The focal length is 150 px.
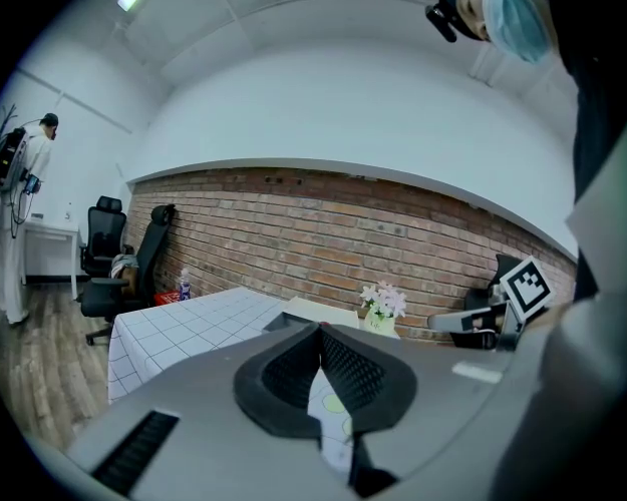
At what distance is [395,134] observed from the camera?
1.785 feet

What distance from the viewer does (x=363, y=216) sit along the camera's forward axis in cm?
69.5

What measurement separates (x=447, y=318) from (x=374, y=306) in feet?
1.117

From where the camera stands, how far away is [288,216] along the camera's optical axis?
76.4 cm

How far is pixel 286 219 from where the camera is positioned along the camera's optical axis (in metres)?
0.765

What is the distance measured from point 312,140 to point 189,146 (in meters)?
0.990

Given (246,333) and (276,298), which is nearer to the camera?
(246,333)

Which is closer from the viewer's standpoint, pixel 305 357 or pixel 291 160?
pixel 305 357

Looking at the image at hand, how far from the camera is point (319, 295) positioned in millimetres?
708

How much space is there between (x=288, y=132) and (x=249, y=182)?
14.49 inches

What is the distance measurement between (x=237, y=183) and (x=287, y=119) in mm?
480

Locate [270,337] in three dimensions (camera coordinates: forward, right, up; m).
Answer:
(0.083, -0.026, -0.053)

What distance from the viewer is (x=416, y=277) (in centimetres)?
63.0

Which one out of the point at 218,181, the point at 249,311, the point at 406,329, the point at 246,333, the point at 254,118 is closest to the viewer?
the point at 246,333

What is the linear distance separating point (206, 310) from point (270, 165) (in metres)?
0.749

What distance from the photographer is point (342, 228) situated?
71.0cm

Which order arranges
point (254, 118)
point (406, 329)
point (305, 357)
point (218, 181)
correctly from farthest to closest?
1. point (218, 181)
2. point (254, 118)
3. point (406, 329)
4. point (305, 357)

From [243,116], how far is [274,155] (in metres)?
0.477

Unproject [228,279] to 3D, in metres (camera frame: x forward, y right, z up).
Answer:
(0.808, -0.497, -0.167)

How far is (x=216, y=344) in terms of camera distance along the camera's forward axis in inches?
11.61

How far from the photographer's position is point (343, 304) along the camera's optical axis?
685mm

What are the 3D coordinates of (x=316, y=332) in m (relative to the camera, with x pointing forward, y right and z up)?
(0.097, 0.002, -0.056)

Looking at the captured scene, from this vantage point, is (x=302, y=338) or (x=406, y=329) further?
(x=406, y=329)
